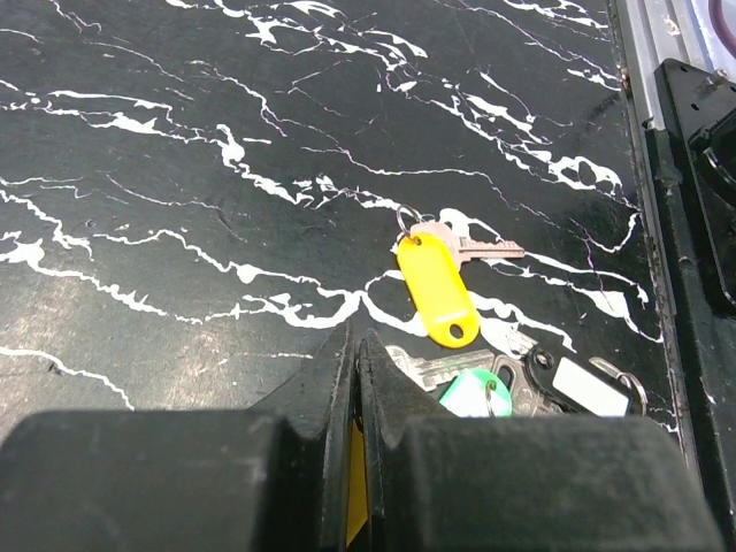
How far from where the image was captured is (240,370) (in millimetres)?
143

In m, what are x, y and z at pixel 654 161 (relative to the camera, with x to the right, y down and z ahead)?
(0.174, -0.069, 0.263)

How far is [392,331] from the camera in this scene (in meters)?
0.16

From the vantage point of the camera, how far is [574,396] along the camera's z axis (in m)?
0.16

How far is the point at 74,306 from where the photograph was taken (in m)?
0.14

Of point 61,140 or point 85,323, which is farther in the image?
point 61,140

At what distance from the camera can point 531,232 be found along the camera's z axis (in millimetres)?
204

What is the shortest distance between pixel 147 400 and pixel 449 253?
0.12 m

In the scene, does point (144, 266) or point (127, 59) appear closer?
point (144, 266)

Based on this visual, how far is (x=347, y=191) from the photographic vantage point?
18.9 cm

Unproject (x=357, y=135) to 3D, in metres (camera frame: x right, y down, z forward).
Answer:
(-0.001, -0.066, 0.206)

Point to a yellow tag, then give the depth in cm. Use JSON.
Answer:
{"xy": [437, 288], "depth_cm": 17.1}

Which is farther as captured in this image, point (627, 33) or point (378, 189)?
point (627, 33)

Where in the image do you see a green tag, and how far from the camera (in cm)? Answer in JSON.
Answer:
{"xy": [474, 393], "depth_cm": 15.2}

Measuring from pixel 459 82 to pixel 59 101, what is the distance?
7.46 inches

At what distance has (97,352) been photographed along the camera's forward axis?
13.4 centimetres

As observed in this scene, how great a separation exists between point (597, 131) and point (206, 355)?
0.24 metres

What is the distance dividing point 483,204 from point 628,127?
0.439ft

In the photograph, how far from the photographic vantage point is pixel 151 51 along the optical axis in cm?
19.8
